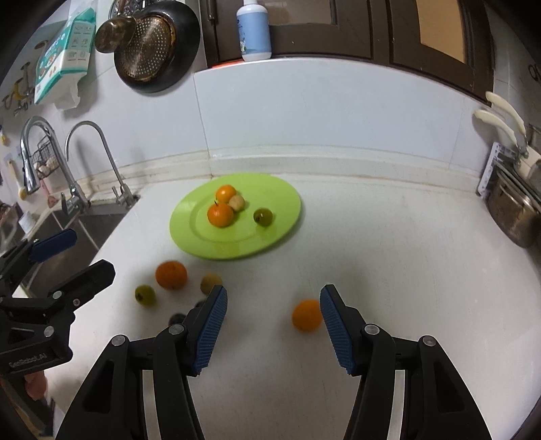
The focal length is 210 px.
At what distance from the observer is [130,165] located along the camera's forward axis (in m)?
0.472

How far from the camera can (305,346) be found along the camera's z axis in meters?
0.187

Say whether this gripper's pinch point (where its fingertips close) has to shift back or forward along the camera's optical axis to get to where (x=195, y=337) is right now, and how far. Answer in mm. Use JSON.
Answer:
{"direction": "back", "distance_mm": 58}

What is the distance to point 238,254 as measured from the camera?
0.261m

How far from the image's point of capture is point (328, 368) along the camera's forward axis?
167mm

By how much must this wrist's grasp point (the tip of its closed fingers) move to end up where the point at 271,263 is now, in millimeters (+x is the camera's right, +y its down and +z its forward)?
(-4, 3, 140)

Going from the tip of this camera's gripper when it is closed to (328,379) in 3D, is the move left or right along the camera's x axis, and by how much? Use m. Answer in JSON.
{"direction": "right", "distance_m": 0.052}

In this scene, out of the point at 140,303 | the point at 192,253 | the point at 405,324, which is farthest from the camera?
the point at 192,253

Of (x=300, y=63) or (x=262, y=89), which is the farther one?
(x=262, y=89)

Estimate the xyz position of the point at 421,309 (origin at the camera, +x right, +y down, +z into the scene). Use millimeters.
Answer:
(179, 93, 194)

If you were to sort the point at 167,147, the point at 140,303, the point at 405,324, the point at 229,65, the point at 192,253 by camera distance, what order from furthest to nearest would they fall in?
the point at 167,147 → the point at 229,65 → the point at 192,253 → the point at 140,303 → the point at 405,324

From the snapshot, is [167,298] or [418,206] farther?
[418,206]

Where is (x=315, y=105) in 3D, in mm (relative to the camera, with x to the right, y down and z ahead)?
(81, -244, 338)

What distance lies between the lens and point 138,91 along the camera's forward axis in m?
0.323

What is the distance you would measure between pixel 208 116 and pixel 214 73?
0.097 meters

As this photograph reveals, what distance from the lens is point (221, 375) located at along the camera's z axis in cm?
16.8

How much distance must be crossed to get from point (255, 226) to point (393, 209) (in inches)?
9.66

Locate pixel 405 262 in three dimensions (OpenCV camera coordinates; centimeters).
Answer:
(18.4, 4.1, 24.8)

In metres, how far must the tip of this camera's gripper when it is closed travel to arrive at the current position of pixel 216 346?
0.120

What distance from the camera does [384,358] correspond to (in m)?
0.056

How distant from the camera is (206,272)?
26.5 cm

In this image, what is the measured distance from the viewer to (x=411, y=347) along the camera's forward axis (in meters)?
0.063

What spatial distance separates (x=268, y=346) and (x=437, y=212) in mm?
387

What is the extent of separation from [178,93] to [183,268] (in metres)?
0.365

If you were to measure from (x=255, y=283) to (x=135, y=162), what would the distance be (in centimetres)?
49.5

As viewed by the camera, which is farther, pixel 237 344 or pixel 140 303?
pixel 140 303

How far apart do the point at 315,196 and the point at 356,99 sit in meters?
0.212
